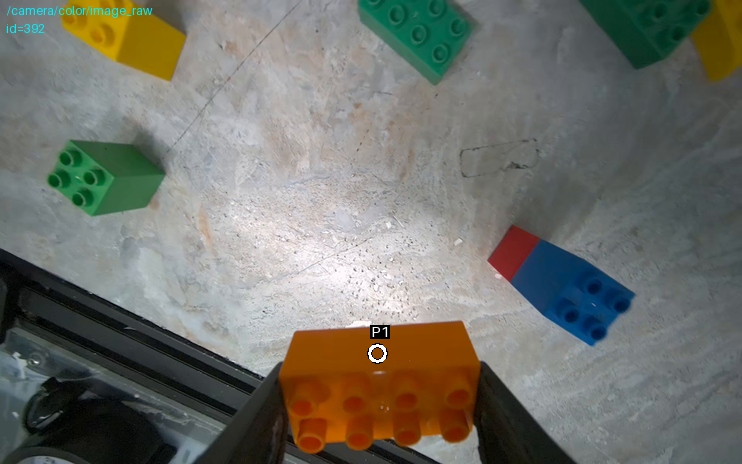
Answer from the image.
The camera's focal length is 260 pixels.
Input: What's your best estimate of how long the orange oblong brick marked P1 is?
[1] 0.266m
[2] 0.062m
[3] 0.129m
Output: 2
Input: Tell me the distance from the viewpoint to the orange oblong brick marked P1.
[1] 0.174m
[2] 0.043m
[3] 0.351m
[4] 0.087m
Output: 4
